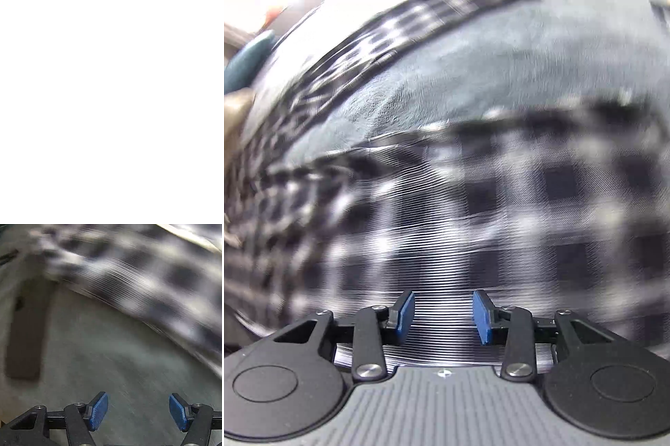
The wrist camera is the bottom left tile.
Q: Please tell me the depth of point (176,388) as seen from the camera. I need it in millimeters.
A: Estimated at 182 mm.
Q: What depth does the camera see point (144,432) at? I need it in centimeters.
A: Point (144,432) sits about 18.1 cm away.
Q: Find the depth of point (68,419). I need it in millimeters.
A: 86 mm from the camera.
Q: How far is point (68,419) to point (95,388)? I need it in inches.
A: approx 5.0 in
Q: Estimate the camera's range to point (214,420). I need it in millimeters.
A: About 81 mm from the camera.
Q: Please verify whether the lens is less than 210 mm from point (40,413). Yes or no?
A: yes
